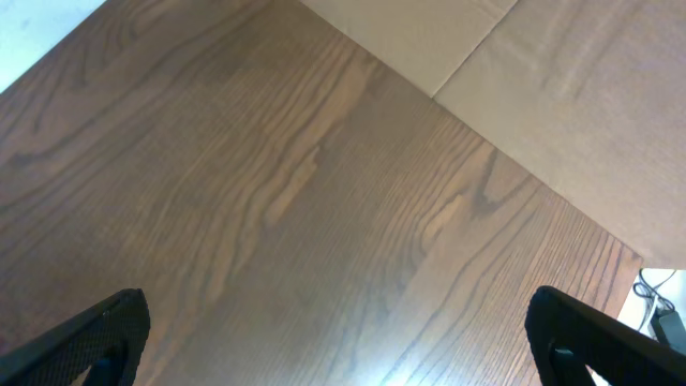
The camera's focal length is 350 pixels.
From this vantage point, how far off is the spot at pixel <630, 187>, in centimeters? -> 40
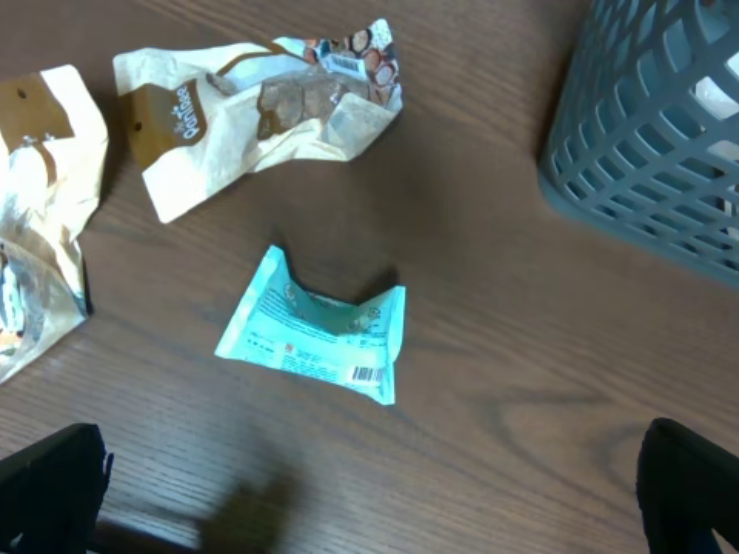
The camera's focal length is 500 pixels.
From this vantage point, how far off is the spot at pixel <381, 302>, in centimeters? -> 35
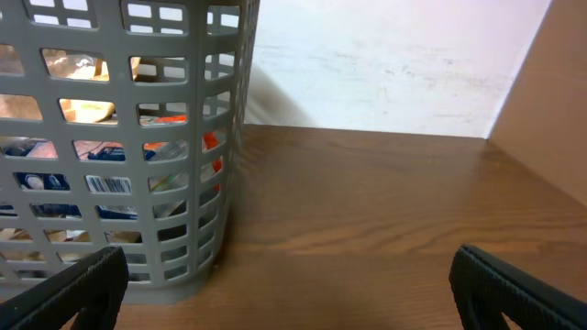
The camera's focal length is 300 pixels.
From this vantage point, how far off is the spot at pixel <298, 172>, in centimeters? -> 47
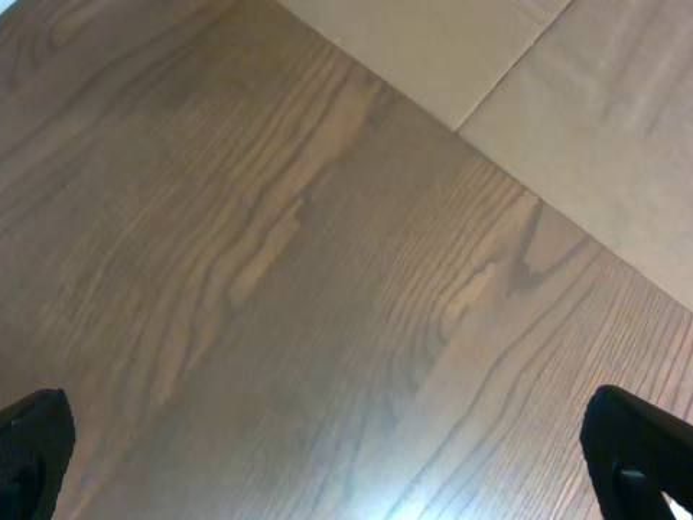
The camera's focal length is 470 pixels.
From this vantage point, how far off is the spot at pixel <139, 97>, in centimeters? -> 44
